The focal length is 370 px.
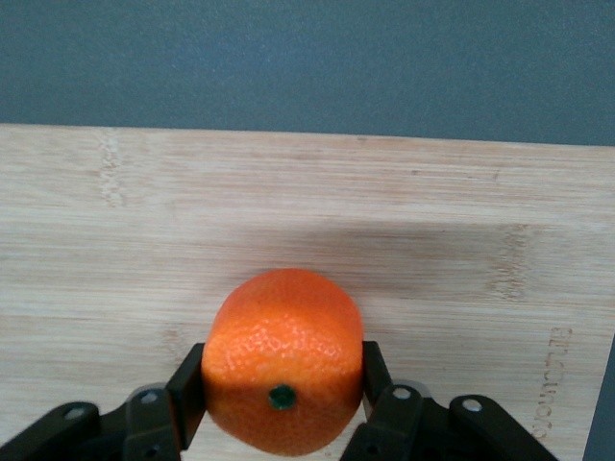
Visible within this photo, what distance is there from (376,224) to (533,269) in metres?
0.076

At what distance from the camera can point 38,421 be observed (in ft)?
0.335

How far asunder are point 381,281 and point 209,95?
4.55 inches

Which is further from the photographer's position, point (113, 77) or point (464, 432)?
point (113, 77)

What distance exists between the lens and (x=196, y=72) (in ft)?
0.544

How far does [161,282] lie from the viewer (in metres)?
0.176

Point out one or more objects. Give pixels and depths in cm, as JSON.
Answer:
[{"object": "small bright orange", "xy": [283, 359], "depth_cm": 12.4}, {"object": "wooden cutting board", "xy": [307, 221], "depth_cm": 16.7}]

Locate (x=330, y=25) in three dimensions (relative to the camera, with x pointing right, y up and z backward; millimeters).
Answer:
(9, 91, -161)

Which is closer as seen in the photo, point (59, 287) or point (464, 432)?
point (464, 432)

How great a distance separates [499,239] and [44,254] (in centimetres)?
21.1

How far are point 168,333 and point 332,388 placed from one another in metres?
0.095

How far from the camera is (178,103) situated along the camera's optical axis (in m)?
0.169

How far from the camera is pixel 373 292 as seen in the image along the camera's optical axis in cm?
17.4

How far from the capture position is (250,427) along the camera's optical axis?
0.427 feet

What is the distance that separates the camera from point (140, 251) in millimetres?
172

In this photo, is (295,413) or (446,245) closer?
(295,413)

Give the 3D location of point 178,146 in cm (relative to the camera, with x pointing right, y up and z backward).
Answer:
(-5.8, 3.8, -16.2)

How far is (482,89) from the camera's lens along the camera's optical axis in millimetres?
165
